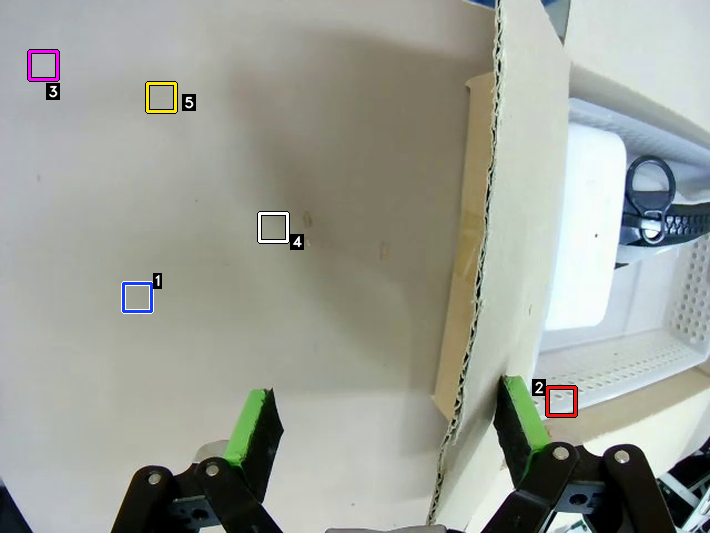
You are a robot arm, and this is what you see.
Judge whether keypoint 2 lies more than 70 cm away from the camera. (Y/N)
N

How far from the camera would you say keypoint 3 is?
~18.6 cm

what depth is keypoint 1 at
~24.7 cm

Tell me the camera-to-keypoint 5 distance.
~21.6 cm

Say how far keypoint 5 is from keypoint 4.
~11.3 cm

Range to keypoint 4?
~25.7 cm

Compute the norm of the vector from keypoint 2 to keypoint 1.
~33.9 cm

